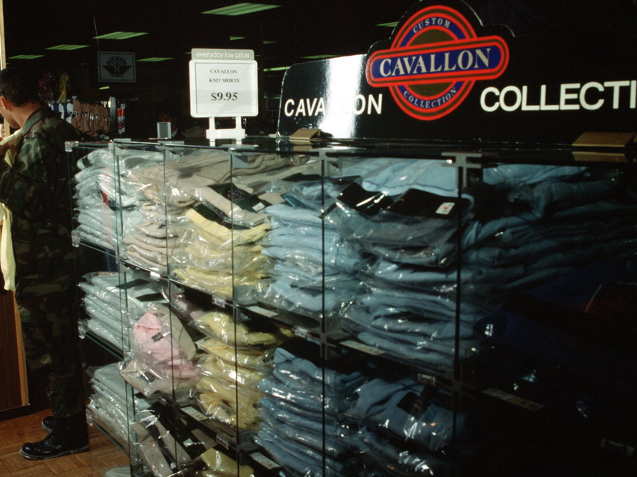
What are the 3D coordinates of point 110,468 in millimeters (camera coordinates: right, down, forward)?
(-1001, 1110, 2673)

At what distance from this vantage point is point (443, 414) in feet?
3.79

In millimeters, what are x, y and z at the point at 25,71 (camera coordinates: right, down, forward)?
(-1609, -920, 3035)

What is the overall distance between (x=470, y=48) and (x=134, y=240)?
1462mm

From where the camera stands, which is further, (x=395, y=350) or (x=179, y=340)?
(x=179, y=340)

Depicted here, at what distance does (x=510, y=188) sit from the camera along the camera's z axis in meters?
1.13

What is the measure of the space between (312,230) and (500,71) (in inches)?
24.0

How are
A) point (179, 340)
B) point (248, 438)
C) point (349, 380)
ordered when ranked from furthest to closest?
point (179, 340) > point (248, 438) > point (349, 380)

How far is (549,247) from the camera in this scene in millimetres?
1082

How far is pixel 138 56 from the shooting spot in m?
12.0

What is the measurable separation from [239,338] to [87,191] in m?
1.40

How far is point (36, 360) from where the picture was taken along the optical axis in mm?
3129

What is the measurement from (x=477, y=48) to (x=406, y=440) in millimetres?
958

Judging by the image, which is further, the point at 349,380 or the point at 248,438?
the point at 248,438

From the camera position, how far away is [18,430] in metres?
3.48

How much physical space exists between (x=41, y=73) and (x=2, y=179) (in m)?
2.72

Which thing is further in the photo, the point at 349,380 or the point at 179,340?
the point at 179,340

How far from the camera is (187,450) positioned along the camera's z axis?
2.05 metres

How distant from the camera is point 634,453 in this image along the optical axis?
2.70 feet

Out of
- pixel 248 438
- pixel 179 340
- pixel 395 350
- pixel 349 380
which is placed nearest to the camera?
pixel 395 350

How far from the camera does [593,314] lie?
36.7 inches

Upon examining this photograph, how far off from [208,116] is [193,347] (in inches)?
37.9

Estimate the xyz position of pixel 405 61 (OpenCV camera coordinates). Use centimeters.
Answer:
(24, -50, 159)
